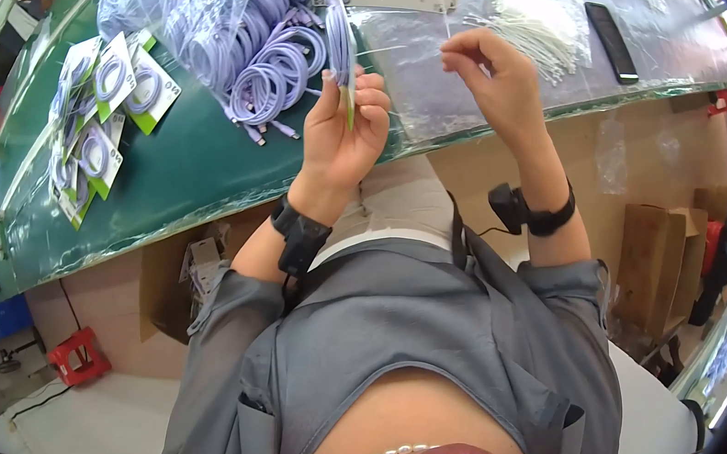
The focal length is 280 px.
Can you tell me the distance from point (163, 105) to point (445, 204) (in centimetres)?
52.8

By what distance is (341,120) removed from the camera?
267 mm

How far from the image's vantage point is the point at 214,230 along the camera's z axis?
3.191 feet

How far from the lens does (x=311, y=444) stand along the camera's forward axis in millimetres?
145

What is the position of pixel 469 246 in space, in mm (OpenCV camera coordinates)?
(195, 38, 494)

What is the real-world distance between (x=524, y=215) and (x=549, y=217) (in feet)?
0.108

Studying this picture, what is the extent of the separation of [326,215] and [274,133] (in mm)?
146

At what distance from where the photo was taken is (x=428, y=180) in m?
0.504

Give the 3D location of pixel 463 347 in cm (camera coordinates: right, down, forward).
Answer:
(8.2, 9.8, 20.4)

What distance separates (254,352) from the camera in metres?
0.225

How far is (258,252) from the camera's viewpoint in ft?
1.050

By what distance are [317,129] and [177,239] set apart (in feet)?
2.841

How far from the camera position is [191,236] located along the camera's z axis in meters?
0.911

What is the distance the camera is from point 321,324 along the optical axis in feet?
0.745

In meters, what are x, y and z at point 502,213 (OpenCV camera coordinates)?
(0.169, -0.014, 0.312)

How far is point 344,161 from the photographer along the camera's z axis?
0.893ft
